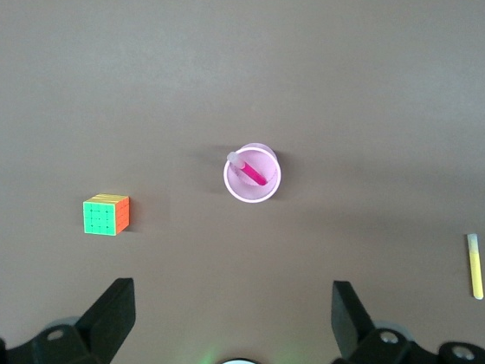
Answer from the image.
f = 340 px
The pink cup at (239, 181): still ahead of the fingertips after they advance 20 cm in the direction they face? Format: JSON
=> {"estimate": true}
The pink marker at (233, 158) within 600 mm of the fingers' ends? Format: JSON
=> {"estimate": true}
